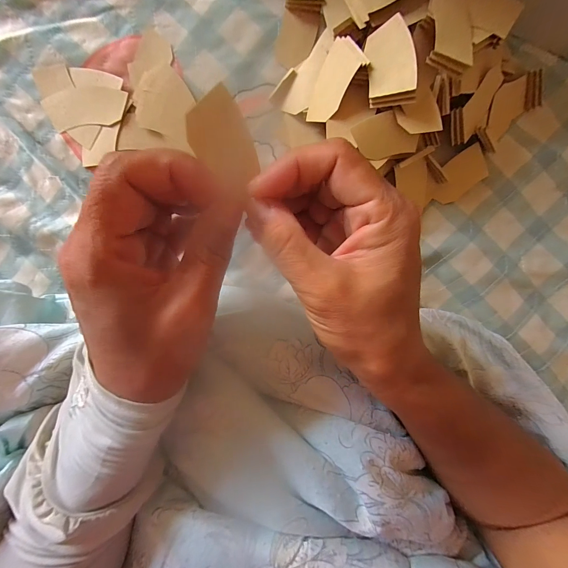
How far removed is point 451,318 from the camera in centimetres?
23.0

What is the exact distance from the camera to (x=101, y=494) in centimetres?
15.1

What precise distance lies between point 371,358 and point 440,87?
170 millimetres

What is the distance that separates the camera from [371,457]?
7.10 inches

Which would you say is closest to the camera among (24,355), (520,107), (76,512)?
(76,512)

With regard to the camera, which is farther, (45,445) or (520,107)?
(520,107)

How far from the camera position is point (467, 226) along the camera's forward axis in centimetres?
22.6

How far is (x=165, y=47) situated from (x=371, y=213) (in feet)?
0.662

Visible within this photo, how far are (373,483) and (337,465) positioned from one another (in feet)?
0.077

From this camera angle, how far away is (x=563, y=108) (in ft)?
0.722

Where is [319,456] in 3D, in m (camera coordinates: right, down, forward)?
(0.022, 0.106, 0.179)

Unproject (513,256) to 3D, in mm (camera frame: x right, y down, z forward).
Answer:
(179, -21, 230)

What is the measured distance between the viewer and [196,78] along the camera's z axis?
0.208 m

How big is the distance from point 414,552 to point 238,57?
0.374 meters

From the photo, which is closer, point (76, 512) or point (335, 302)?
point (335, 302)

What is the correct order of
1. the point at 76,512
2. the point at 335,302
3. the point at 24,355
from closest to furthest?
the point at 335,302, the point at 76,512, the point at 24,355

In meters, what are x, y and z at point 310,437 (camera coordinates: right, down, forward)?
(0.017, 0.097, 0.184)

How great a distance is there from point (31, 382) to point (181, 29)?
0.856ft

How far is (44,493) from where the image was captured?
15.0 cm

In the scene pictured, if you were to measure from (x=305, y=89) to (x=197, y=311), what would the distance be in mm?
171

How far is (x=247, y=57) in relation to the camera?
0.208 m

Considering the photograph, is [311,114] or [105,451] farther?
[311,114]

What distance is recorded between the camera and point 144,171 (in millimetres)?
108
